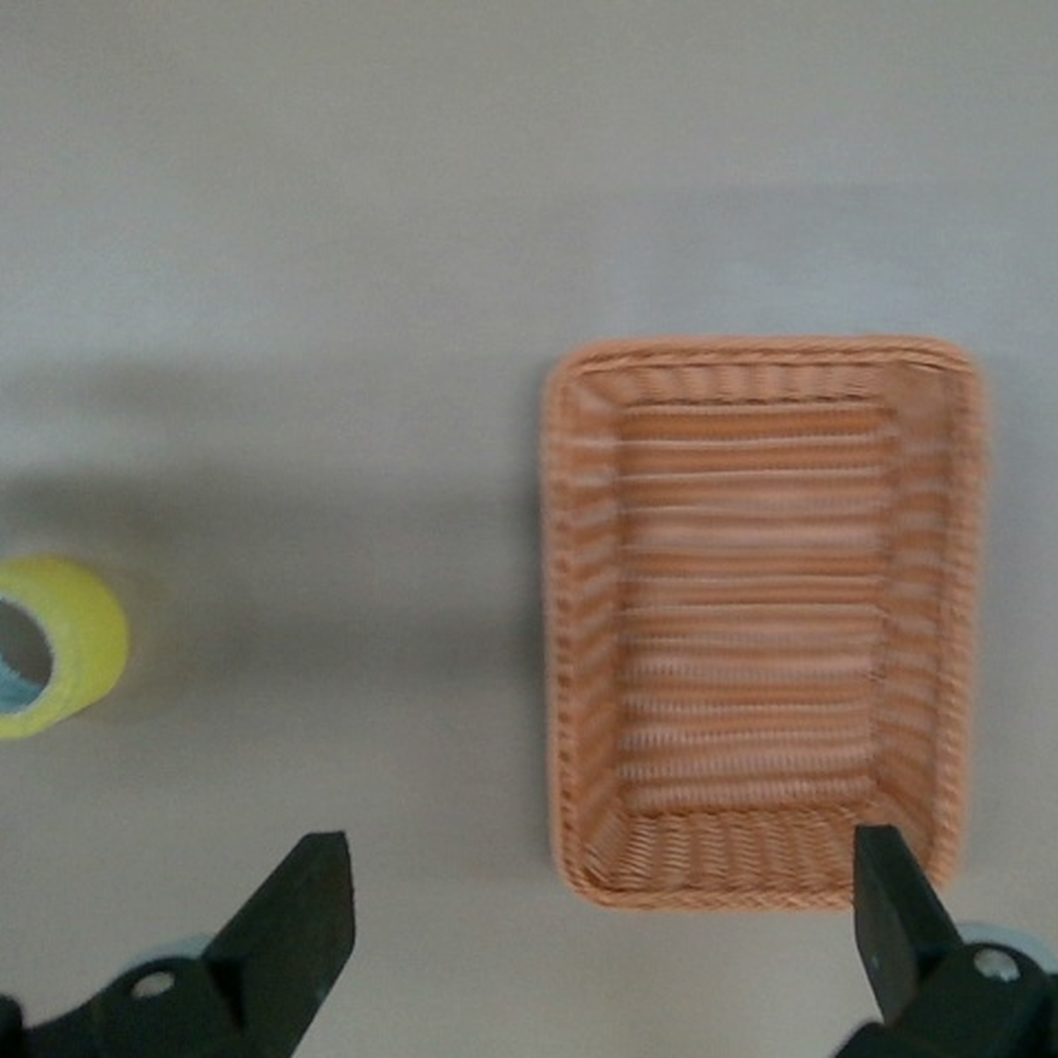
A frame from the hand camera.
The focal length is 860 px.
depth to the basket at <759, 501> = 53.3 cm.
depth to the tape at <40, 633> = 55.4 cm.
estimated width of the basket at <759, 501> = 24.4 cm.
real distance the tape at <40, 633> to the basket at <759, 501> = 47.6 cm.
